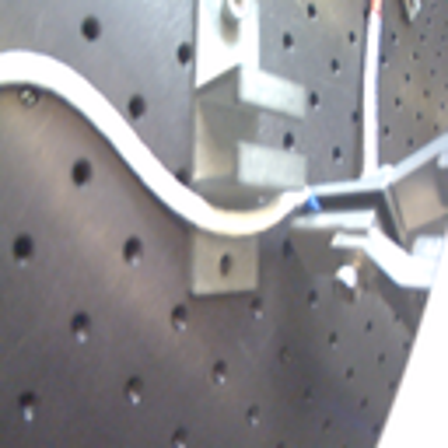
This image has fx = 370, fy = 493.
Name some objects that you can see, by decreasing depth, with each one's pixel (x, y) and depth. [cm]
metal bracket: [229, 99]; 12.3 cm
black metal pegboard: [103, 337]; 10.7 cm
metal bolt: [26, 96]; 9.7 cm
white cable: [40, 71]; 9.0 cm

